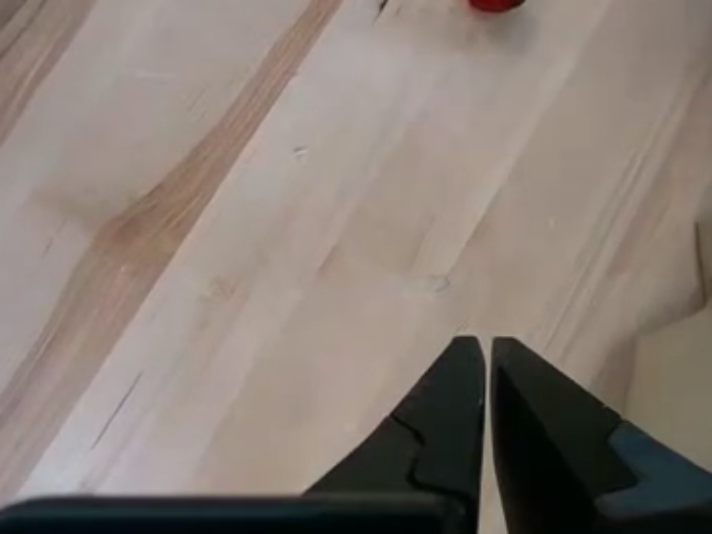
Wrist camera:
* **nearer to lens (pixel column 175, row 378 / pixel column 462, row 452):** pixel column 462, row 452
* **pixel column 178, row 145 distance from lens:** 0.211 metres
* **pixel column 255, row 474 range from camera:** 0.230 metres
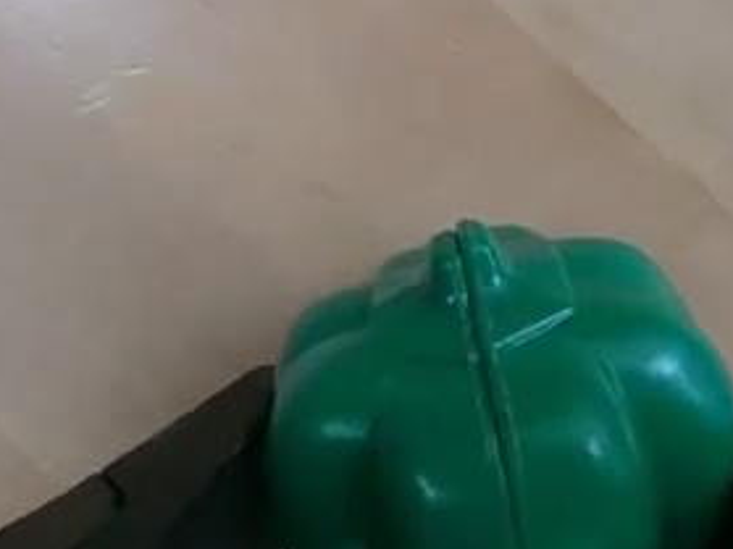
* **nearer to lens (pixel column 106, row 185 / pixel column 571, row 539):** pixel column 571, row 539
* **pixel column 440, row 40 distance from lens:** 0.109 metres
* **pixel column 340, row 64 range from camera:** 0.110 metres
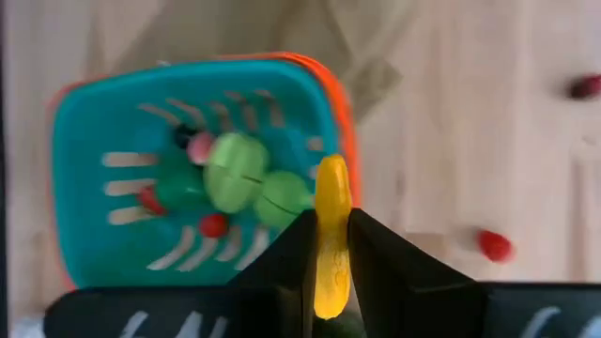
* **nearer to lens (pixel column 350, row 232 / pixel column 7, row 27):** pixel column 350, row 232
* **pixel column 428, row 87 distance from lens:** 0.267 metres
* **pixel column 375, row 239 range from camera:** 0.078 metres
